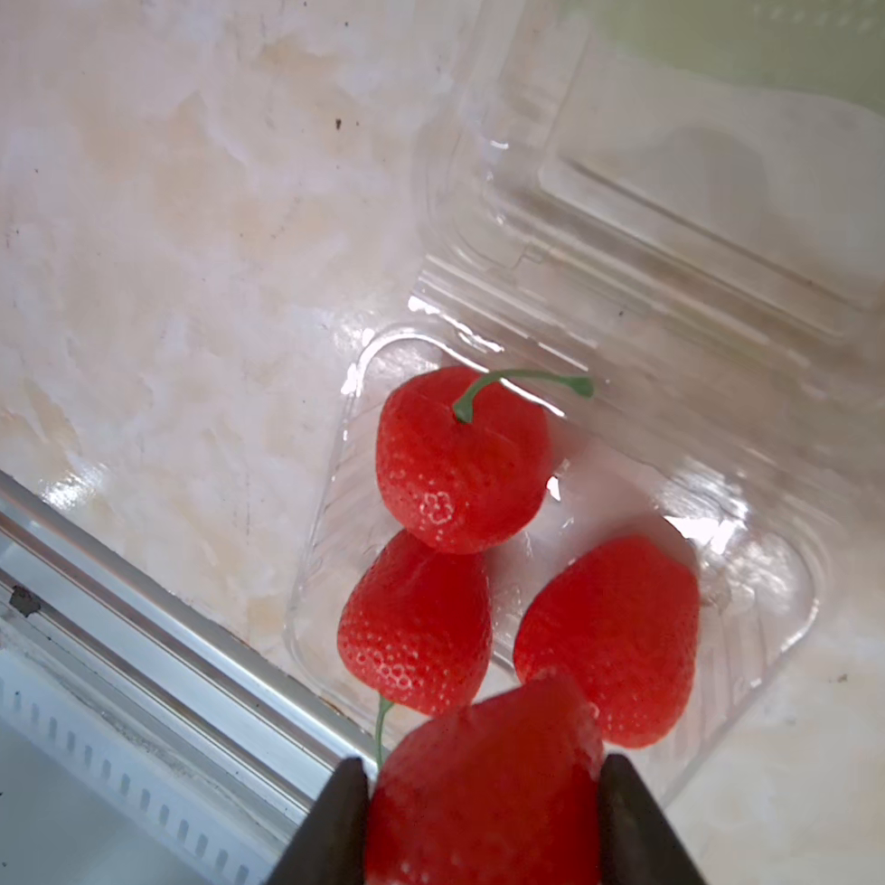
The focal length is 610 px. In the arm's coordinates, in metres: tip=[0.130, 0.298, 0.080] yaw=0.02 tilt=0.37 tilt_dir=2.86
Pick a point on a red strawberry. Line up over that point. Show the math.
Red strawberry: pixel (488, 852)
Going straight down, the gripper lands at: (475, 801)
Offset right in the image: about 0.006 m
Offset up in the image: about 0.009 m, after correcting for the viewing angle (in raw pixels, the point is below the landing spot)
Image right, in the arm's axes = (cos(yaw), sin(yaw)) = (cos(0.02), sin(0.02)) = (1.000, 0.020)
Image up, in the arm's axes = (-sin(yaw), cos(yaw)) = (-0.020, 1.000)
Move = offset right * image right + offset up * image up = 0.006 * (1.000, 0.020) + 0.009 * (-0.020, 1.000) = (0.006, 0.009) m
Target = tip + move = (0.130, 0.298) + (0.006, 0.009) = (0.136, 0.307) m
Length of the move = sqrt(0.006^2 + 0.009^2) = 0.011 m
Lined up before moving (within 0.02 m)? 0.011 < 0.02, so yes
